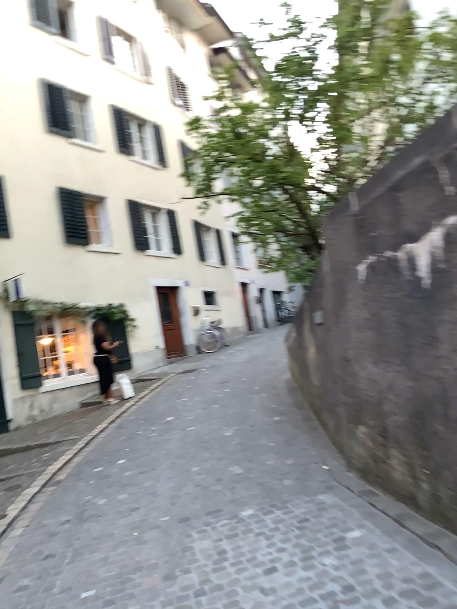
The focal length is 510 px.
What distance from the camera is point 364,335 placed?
3820 mm

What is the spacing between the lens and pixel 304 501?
372 cm

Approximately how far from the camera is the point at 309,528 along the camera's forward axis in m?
3.28

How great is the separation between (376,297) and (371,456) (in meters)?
1.18

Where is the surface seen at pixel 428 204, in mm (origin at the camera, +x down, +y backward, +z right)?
(-533, -2895, 1148)

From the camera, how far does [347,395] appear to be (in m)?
4.21

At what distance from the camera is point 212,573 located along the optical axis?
9.66 ft

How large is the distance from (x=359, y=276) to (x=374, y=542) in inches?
72.6

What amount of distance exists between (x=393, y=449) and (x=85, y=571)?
217 centimetres

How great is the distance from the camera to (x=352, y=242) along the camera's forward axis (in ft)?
12.9

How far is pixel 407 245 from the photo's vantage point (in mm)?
3150

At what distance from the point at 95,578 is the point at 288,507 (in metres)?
1.39

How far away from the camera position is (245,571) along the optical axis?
2895mm

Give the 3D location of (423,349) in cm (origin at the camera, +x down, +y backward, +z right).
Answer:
(31, -302, 117)

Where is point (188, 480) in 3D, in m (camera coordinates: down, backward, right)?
(1.71, -4.75, -0.37)

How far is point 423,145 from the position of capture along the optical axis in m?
2.93
